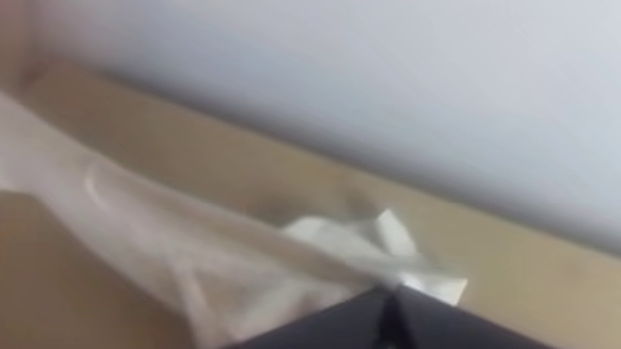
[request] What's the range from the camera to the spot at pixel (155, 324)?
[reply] 0.504 metres
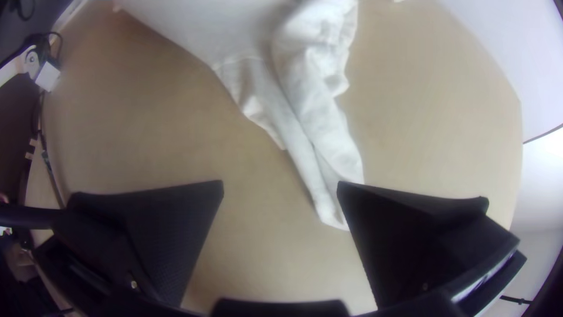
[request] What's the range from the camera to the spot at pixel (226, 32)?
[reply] 0.212 metres
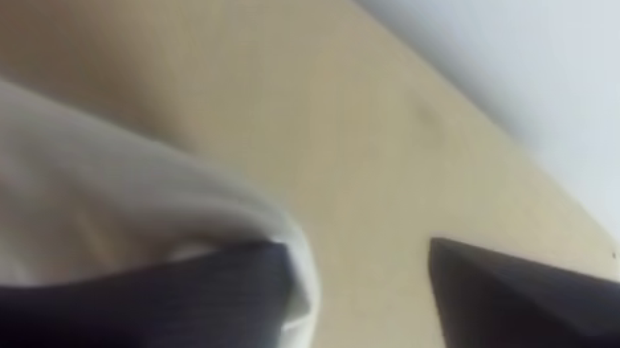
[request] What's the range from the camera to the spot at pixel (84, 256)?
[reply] 0.143 metres
